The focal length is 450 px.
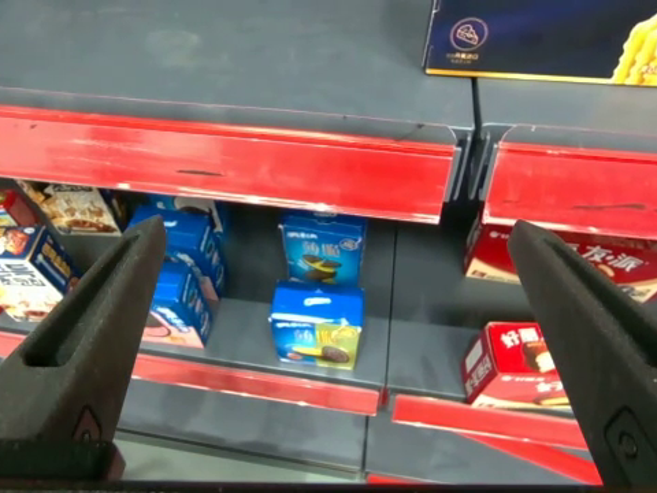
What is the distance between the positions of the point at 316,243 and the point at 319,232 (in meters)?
0.02

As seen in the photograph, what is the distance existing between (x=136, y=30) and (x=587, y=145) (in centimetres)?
25.5

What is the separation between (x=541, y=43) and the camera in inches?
8.48

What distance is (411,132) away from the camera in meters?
0.22

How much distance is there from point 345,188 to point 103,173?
136mm

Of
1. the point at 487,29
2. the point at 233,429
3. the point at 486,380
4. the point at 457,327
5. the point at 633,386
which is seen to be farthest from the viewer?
the point at 233,429

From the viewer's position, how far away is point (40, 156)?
9.57 inches

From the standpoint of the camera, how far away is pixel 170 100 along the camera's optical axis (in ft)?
0.74

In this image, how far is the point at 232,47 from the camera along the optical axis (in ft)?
0.83

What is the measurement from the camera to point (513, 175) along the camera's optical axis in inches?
8.65

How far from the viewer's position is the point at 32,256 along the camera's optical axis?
0.46 metres

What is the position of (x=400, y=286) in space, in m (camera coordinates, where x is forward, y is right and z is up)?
(0.629, 0.098, -0.056)

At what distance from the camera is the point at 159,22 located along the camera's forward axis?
26.9cm

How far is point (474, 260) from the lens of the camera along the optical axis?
0.61m

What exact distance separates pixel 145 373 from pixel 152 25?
18.09 inches

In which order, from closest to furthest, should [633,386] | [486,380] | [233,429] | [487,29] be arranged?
[633,386]
[487,29]
[486,380]
[233,429]

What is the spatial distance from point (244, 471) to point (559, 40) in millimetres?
782

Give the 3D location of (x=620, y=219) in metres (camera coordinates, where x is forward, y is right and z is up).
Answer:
(0.226, 0.144, 0.013)

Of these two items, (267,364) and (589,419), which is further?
(267,364)

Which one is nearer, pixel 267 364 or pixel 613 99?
pixel 613 99

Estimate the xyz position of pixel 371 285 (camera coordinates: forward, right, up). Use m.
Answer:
(0.630, 0.059, -0.055)

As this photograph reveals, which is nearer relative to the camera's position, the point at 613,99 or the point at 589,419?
the point at 589,419

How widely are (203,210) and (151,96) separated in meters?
0.31
